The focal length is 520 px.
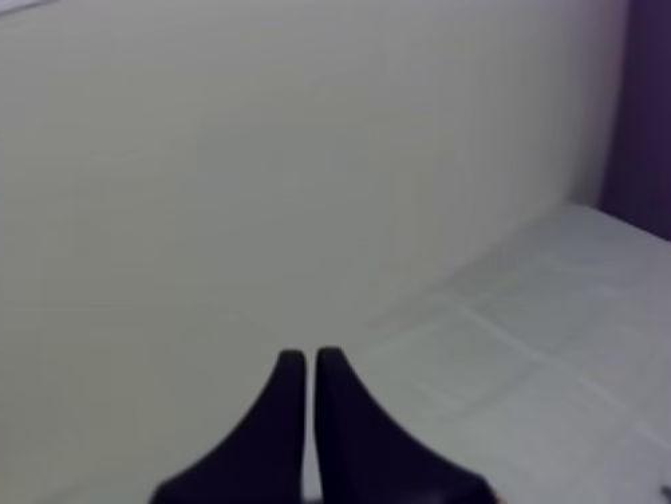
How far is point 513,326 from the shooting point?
2.706 feet

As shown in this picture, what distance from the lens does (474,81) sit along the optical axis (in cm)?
73.5

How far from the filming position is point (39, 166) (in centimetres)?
38.8

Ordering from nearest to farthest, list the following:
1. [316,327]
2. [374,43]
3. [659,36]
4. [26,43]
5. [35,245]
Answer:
[26,43]
[35,245]
[374,43]
[316,327]
[659,36]

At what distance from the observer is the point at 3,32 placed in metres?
0.327

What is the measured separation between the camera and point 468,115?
2.476 feet

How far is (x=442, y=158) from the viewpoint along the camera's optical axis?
0.747 meters

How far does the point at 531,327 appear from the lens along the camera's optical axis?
81.9 centimetres

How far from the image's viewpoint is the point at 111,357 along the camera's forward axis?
49.7 cm

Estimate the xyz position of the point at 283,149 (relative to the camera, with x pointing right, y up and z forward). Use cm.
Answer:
(-5.6, 11.2, 55.7)

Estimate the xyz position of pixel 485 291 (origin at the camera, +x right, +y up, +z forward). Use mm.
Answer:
(272, -71, 911)

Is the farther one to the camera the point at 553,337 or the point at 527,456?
the point at 553,337

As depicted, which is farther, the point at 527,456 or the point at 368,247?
the point at 368,247

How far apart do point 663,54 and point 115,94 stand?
1323mm

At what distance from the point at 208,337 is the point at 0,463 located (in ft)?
0.930

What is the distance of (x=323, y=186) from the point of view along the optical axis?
613 millimetres

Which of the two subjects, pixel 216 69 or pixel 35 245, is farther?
pixel 216 69

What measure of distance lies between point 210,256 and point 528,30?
65.7 centimetres

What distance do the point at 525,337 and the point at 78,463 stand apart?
67.8cm

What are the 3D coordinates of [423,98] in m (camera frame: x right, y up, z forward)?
(0.121, 0.208, 0.677)

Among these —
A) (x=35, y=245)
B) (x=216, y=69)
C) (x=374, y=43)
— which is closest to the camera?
(x=35, y=245)

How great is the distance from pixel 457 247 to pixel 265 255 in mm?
385

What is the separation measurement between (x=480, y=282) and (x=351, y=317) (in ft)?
1.051
